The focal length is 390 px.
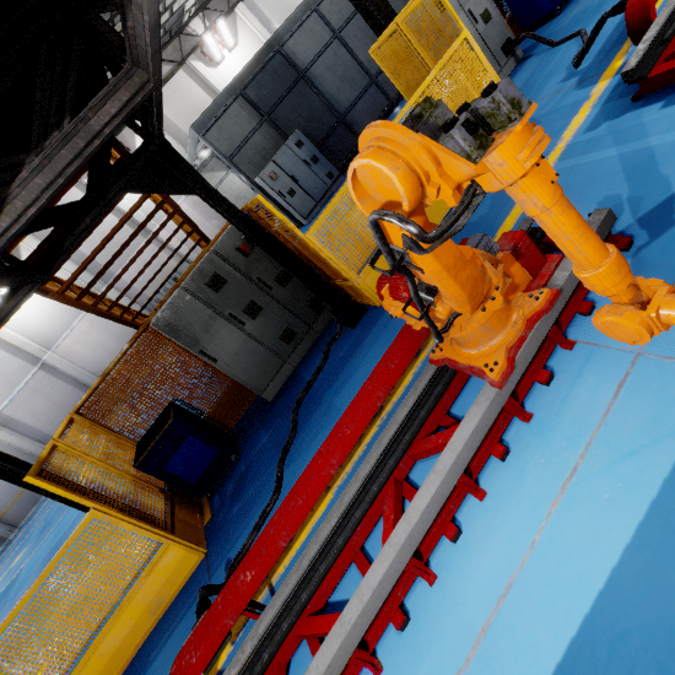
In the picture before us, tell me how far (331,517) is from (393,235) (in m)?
2.47

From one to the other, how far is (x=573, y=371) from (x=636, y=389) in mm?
430

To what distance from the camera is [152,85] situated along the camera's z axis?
9.58 feet

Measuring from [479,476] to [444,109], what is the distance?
8.06 ft

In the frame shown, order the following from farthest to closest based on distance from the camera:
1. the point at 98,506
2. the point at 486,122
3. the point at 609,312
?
the point at 98,506
the point at 609,312
the point at 486,122

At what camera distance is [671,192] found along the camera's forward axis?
302 cm

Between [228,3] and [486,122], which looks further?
[228,3]

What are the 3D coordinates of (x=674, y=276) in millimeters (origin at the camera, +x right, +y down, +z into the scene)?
(2346, -425, 2623)

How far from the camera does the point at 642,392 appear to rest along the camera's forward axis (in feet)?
7.80

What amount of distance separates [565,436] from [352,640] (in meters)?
1.88

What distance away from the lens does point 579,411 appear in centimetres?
261

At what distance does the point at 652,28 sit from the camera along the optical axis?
3.88m

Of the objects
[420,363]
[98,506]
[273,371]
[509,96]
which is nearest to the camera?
[509,96]

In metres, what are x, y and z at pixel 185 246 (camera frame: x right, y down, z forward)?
(-8.06, -4.93, 21.08)

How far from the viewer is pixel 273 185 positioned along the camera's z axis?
491 inches

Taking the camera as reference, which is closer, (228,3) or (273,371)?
(273,371)

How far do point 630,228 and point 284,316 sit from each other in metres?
4.70

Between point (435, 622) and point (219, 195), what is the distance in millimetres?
4800

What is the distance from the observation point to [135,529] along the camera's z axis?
488 cm

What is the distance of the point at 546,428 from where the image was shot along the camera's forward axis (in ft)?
8.91

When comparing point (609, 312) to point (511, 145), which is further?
point (609, 312)

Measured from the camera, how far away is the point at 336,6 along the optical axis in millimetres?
12904

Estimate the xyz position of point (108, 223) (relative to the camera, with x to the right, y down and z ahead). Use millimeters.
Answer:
(-11349, -5689, 19706)
